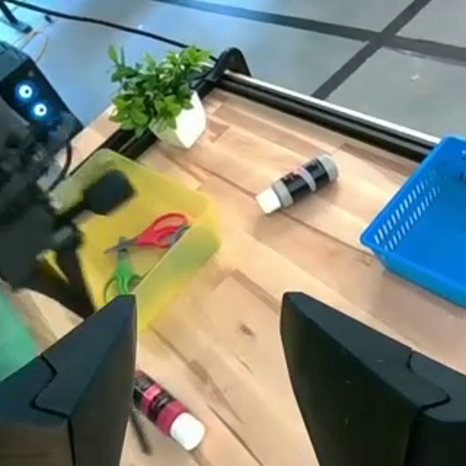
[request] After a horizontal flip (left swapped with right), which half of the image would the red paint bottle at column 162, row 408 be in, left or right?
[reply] Right.
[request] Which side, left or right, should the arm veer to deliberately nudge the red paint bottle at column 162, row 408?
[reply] Left.
